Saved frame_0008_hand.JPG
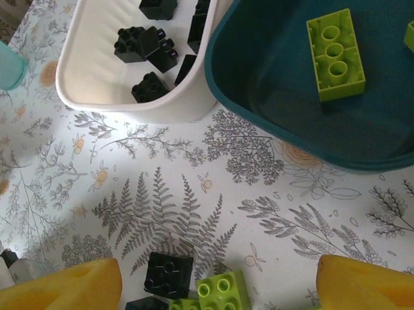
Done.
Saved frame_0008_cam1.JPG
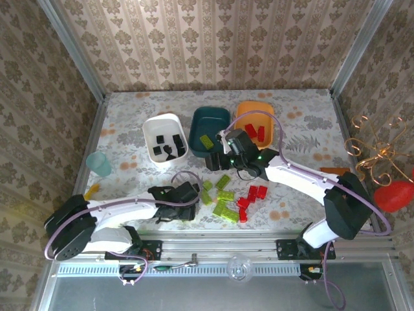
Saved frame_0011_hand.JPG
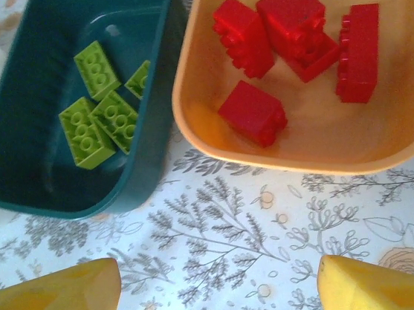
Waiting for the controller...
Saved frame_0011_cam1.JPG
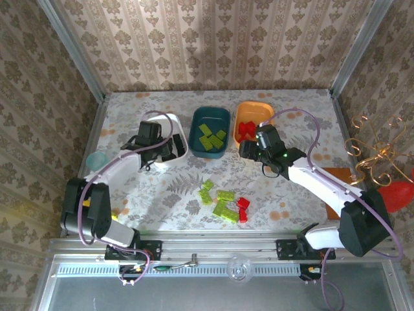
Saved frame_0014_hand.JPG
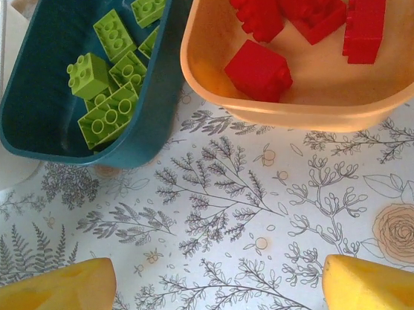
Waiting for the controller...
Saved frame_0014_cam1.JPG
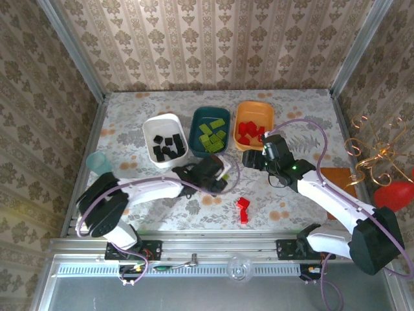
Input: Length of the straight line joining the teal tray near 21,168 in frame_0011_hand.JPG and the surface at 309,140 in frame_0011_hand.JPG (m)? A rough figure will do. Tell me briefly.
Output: About 0.27 m, straight-line.
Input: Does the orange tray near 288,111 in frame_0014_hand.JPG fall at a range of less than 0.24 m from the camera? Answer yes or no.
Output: yes
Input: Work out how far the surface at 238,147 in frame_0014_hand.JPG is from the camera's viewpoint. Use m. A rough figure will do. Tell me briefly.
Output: I'd say 0.25 m.
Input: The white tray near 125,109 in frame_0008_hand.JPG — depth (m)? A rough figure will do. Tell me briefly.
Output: Maybe 0.23 m.
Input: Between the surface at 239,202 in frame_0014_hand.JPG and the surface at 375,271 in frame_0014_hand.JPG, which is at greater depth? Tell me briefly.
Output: I think the surface at 239,202 in frame_0014_hand.JPG.
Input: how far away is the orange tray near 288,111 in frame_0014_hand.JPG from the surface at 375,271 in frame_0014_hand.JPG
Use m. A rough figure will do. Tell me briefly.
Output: Roughly 0.11 m.
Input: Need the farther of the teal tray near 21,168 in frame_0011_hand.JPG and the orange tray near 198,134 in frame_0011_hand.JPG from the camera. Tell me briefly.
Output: Farther: the teal tray
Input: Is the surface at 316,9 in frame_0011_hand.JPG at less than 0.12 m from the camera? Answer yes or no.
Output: no
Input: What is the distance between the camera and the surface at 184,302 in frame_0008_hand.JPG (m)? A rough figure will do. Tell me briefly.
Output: It's roughly 0.23 m from the lens.
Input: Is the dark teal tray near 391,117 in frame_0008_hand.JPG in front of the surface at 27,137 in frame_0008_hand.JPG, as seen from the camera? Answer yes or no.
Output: yes
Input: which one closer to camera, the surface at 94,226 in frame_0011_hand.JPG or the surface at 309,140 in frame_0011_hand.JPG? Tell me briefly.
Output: Looks like the surface at 309,140 in frame_0011_hand.JPG.
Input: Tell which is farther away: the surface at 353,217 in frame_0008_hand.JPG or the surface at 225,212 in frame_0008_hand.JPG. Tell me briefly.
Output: Farther: the surface at 225,212 in frame_0008_hand.JPG
